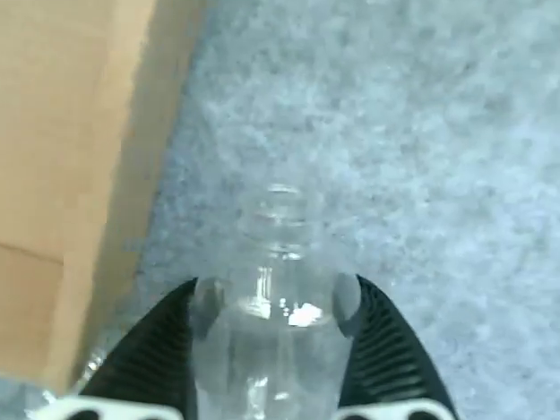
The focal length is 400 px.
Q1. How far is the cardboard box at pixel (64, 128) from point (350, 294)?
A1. Looks like 0.088 m.

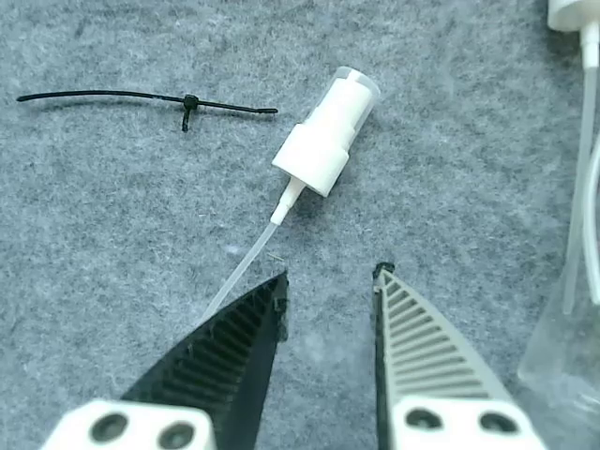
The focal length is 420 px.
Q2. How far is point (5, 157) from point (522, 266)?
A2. Looks like 0.217 m.

